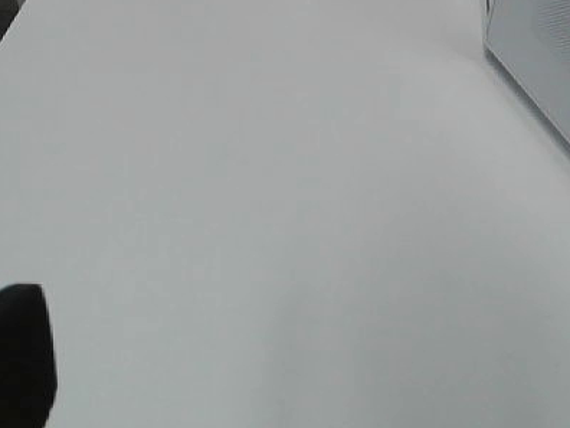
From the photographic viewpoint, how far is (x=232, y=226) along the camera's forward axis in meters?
0.427

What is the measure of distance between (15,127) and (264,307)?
218 mm

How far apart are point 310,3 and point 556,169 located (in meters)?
0.230

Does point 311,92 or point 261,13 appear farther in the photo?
point 261,13

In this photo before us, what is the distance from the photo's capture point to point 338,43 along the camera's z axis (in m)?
0.516

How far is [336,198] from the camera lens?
17.10 inches

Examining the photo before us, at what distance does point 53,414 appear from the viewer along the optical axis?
14.48 inches

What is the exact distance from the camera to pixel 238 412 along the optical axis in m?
0.363

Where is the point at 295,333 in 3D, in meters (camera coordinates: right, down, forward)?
(0.006, 0.063, 0.385)

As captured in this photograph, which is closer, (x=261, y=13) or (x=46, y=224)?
(x=46, y=224)

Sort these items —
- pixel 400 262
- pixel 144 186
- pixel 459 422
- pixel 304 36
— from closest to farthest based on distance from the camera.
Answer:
pixel 459 422, pixel 400 262, pixel 144 186, pixel 304 36

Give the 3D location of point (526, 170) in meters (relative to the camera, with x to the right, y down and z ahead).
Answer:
(0.152, -0.027, 0.438)

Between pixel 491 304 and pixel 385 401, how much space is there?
0.080 m

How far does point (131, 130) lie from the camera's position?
0.477m

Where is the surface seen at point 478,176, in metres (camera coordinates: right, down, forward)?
(0.121, -0.023, 0.438)

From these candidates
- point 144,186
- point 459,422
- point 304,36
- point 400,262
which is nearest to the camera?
point 459,422

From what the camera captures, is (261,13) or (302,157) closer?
(302,157)

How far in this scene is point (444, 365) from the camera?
37.0 centimetres

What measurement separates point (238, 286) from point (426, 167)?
14.0cm

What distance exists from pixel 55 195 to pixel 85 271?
0.062 m

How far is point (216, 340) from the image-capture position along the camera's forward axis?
0.386 metres

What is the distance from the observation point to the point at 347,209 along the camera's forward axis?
0.429 meters

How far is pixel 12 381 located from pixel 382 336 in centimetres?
28.6
